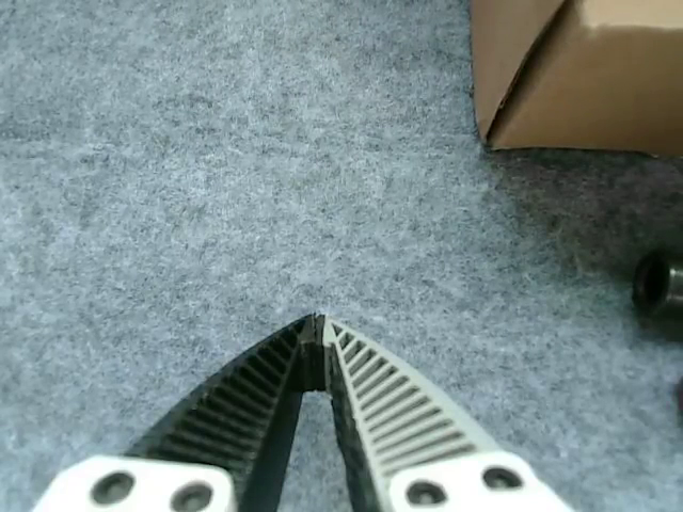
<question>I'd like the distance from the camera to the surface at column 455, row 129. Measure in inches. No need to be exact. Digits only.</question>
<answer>6</answer>
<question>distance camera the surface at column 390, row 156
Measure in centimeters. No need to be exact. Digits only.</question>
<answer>14</answer>
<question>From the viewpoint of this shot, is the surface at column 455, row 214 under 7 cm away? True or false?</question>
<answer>false</answer>
